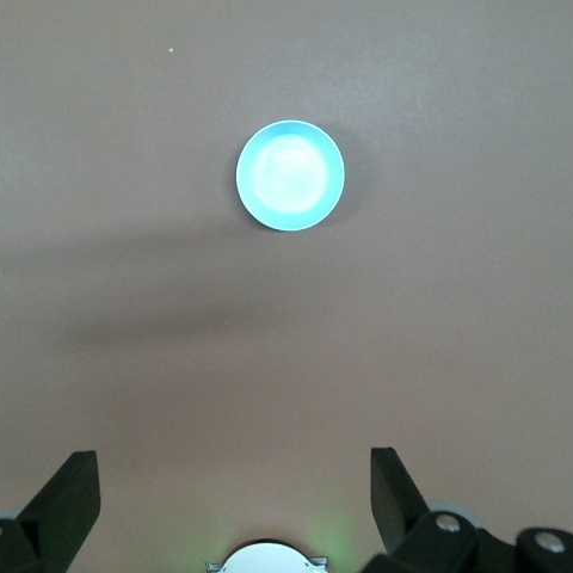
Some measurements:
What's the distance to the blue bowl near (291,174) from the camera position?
54.6 centimeters.
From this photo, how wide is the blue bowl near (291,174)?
12.6 centimeters.
